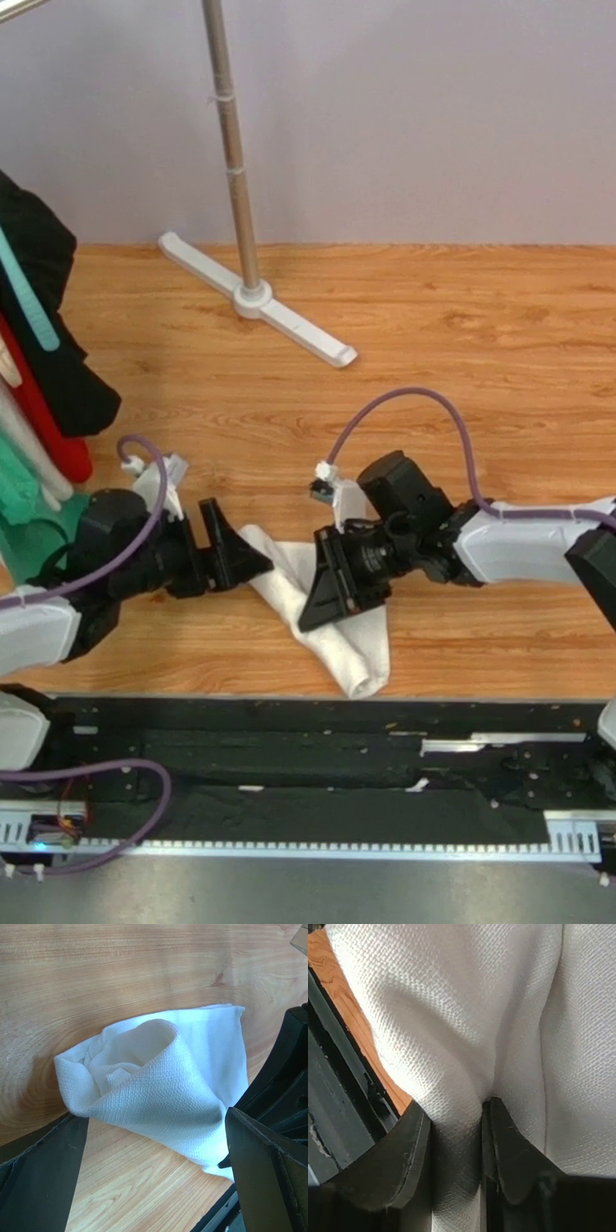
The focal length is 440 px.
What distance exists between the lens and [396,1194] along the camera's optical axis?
0.226 feet

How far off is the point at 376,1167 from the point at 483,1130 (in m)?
0.036

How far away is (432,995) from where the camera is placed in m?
0.112

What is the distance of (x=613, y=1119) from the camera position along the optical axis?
125 mm

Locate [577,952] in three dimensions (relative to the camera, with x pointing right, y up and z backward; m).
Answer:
(0.031, 0.034, -0.115)

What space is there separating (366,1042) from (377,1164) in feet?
0.476

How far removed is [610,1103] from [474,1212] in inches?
1.96

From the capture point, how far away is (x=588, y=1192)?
0.034 meters

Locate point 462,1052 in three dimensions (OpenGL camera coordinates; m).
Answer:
(0.000, 0.007, -0.122)

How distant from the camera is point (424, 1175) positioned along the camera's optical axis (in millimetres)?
89

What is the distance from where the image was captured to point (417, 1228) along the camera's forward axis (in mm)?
78

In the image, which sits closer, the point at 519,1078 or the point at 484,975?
the point at 484,975

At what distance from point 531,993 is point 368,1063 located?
145 millimetres

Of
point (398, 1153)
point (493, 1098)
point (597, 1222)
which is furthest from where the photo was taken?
point (493, 1098)

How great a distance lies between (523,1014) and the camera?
0.128m

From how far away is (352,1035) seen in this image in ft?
0.764

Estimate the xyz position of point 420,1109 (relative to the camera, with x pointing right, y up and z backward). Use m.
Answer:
(-0.012, -0.009, -0.124)

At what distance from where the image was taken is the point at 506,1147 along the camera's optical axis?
9.7 cm

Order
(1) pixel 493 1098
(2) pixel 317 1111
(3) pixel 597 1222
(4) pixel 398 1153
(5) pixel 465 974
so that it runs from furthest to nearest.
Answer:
(2) pixel 317 1111 → (1) pixel 493 1098 → (5) pixel 465 974 → (4) pixel 398 1153 → (3) pixel 597 1222

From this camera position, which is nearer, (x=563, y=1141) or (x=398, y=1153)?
(x=398, y=1153)

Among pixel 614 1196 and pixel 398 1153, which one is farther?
pixel 398 1153

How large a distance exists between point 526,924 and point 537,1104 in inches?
2.25
